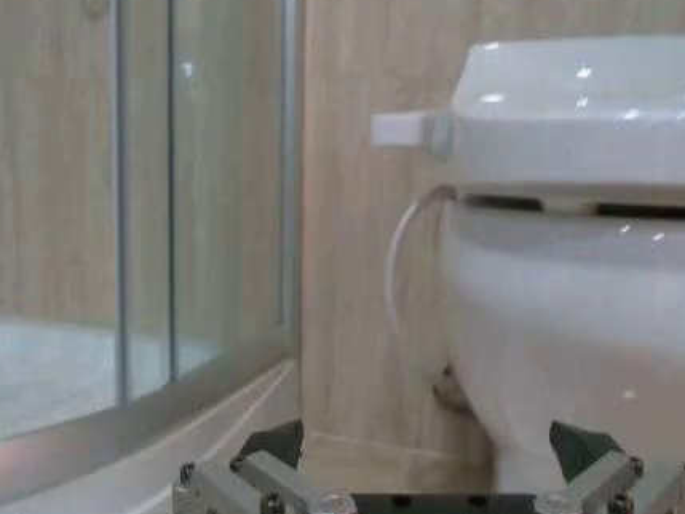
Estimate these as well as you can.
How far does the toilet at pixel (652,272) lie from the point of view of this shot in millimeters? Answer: Approx. 295 millimetres.
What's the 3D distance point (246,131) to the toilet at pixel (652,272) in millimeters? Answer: Approx. 837 millimetres.
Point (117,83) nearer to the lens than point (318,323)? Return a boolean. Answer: True
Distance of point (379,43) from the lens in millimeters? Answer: Approx. 1027 millimetres.
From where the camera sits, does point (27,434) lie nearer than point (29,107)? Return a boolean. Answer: True
